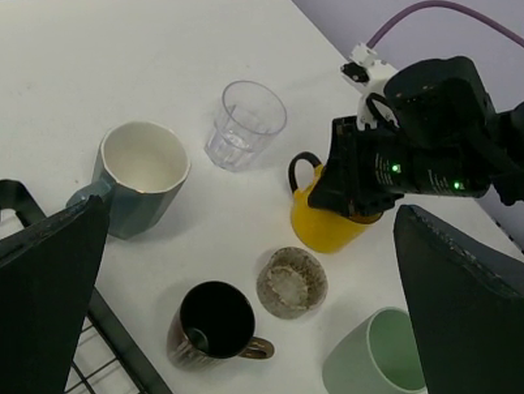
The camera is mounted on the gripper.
In which direction, rightward or leftward from the camera, would a sideways sweep of the grey mug at (142,167) bring it into contact with the pale green tumbler? rightward
Would a rightward swipe starting at the grey mug at (142,167), as seen by the camera, head toward the pale green tumbler? yes
Tearing strips off a print of this image starting at its top, which of the yellow mug at (321,230) or the grey mug at (142,167) is torn away first? the grey mug
If the camera image were flipped horizontally, on which side of the yellow mug at (321,230) would the black mug at (211,330) appear, left or right? right
